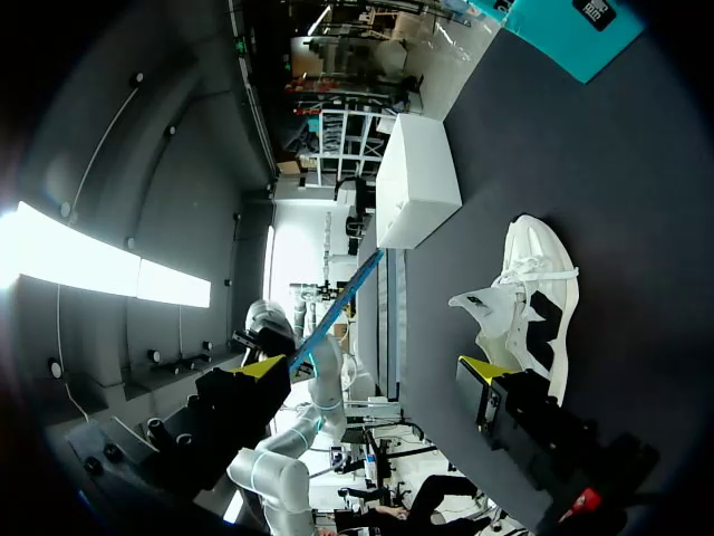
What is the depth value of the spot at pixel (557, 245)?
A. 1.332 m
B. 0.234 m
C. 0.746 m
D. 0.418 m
B
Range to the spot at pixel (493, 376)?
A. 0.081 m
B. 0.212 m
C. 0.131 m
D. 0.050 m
A
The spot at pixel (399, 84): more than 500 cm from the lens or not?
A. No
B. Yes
A
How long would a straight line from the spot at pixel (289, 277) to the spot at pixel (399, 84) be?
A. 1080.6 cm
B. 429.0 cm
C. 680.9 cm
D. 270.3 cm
B
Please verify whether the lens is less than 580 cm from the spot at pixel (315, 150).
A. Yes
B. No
A
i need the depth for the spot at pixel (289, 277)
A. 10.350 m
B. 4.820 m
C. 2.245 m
B
